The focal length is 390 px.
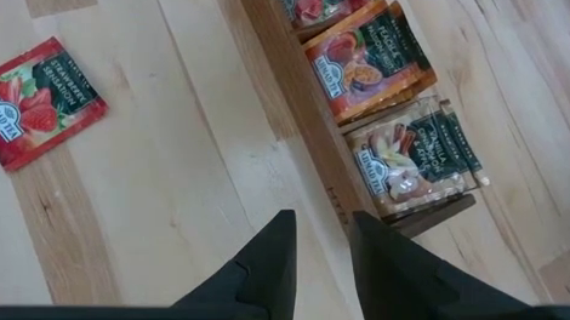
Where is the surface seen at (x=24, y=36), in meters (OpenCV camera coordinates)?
(-0.182, -0.086, 0.274)

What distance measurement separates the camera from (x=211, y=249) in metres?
0.277

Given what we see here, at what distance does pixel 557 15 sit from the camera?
0.419 m

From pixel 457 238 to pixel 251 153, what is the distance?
187 millimetres

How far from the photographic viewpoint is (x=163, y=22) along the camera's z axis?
303 millimetres

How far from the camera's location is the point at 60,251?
25.2 cm

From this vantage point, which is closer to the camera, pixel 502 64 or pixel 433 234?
pixel 433 234

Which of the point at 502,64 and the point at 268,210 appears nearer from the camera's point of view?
the point at 268,210

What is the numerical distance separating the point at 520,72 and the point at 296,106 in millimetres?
247

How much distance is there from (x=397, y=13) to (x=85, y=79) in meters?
0.221

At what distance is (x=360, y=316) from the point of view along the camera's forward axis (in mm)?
294

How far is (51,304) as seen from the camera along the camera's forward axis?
244 mm

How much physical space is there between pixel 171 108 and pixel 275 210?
0.353 ft

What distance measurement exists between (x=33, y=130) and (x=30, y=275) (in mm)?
93

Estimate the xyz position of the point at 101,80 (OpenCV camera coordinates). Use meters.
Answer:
(-0.131, -0.057, 0.281)

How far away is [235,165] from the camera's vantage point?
294 millimetres

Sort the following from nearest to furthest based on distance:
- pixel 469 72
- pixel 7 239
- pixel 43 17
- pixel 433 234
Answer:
pixel 7 239
pixel 43 17
pixel 433 234
pixel 469 72

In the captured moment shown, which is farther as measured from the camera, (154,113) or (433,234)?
(433,234)

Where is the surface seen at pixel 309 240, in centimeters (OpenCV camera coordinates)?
(1.9, 6.0, 29.7)

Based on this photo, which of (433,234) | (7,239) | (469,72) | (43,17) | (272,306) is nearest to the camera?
(272,306)

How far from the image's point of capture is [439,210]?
26.6cm

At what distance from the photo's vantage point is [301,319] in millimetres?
282

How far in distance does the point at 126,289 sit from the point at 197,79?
0.512ft
